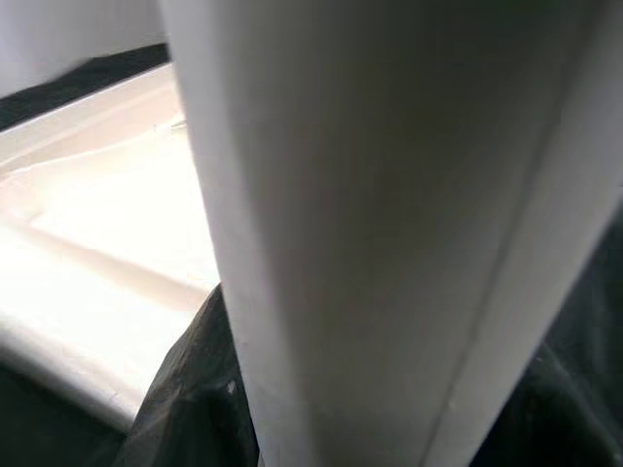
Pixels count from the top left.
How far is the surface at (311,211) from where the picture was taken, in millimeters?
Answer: about 42 millimeters
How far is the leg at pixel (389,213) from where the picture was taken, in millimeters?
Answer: about 41 millimeters
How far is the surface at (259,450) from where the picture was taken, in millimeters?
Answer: about 67 millimeters
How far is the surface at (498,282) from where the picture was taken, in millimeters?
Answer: about 82 millimeters
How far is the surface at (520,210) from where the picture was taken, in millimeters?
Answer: about 83 millimeters
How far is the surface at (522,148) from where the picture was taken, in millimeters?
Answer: about 50 millimeters
